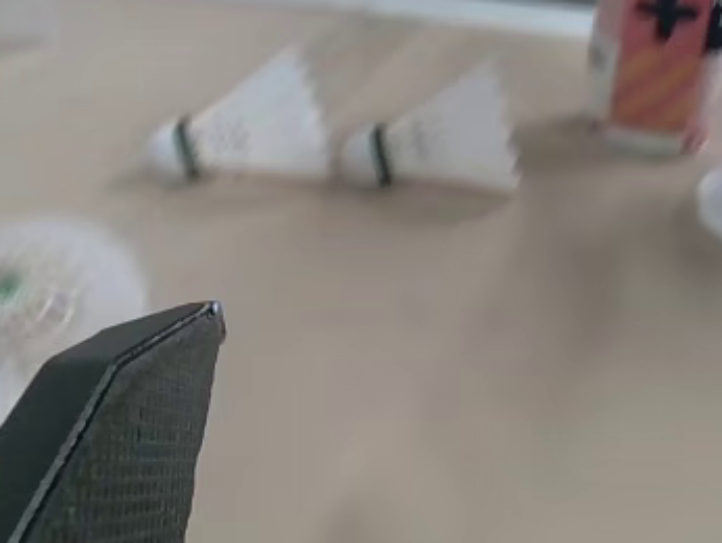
**Let me check the distance from the point at (203, 312) to the point at (422, 166).
[1] 27.1 cm
[2] 14.6 cm
[3] 50.1 cm**
[1] 27.1 cm

**Let me check the distance from the point at (677, 107) to the point at (476, 134).
[1] 6.4 cm
[2] 3.6 cm
[3] 19.6 cm
[4] 11.2 cm**
[4] 11.2 cm

**Let me check the distance from the point at (259, 132) to the point at (652, 15).
[1] 19.5 cm
[2] 37.8 cm**
[1] 19.5 cm

**Which one is deeper in the image, the point at (203, 312) or the point at (476, 134)?
[1] the point at (476, 134)
[2] the point at (203, 312)**
[1] the point at (476, 134)

**Say the depth of the point at (677, 107).
[1] 39.3 cm
[2] 27.0 cm**
[1] 39.3 cm

**Let me know the depth of the point at (675, 24).
[1] 58.1 cm
[2] 37.7 cm
[3] 15.9 cm
[4] 24.5 cm**
[2] 37.7 cm

**Given 80 cm, is the point at (652, 15) nearer the camera than that?
[1] No
[2] Yes**
[2] Yes

**What distance separates the point at (259, 132) from the camera?
[1] 36.7 cm
[2] 8.4 cm
[3] 76.5 cm
[4] 17.6 cm**
[1] 36.7 cm

